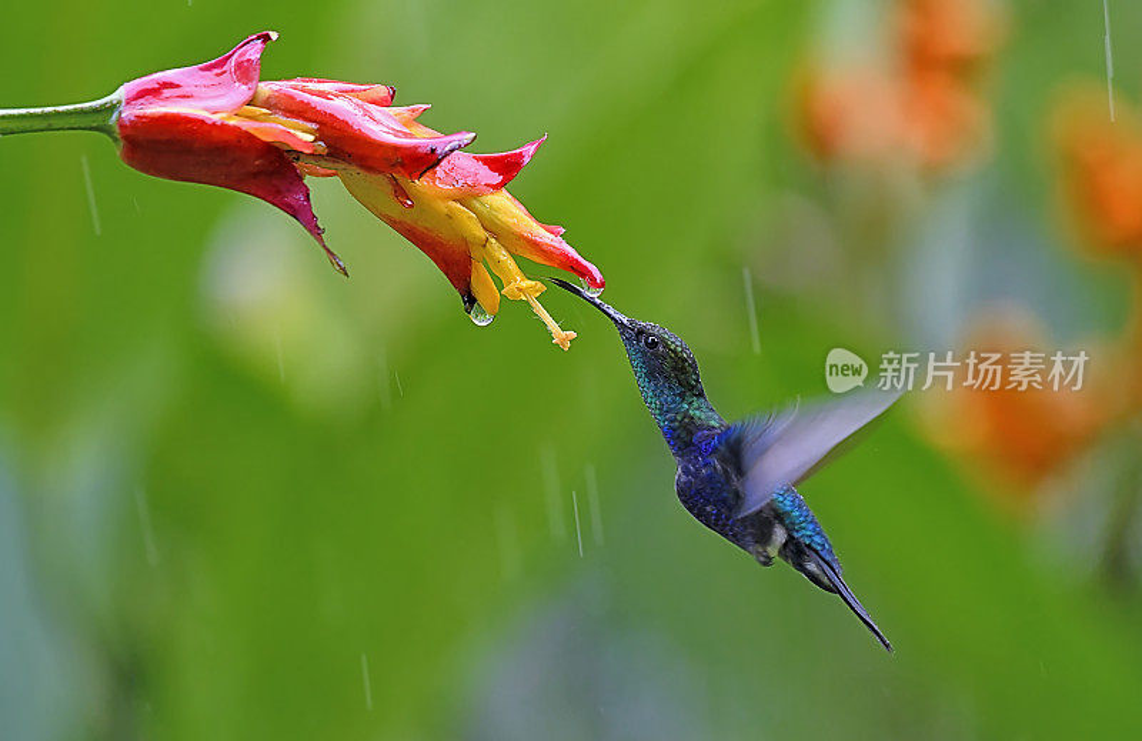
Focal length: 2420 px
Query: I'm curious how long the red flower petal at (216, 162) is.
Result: 5.5 cm
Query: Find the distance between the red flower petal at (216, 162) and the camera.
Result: 49.2 cm
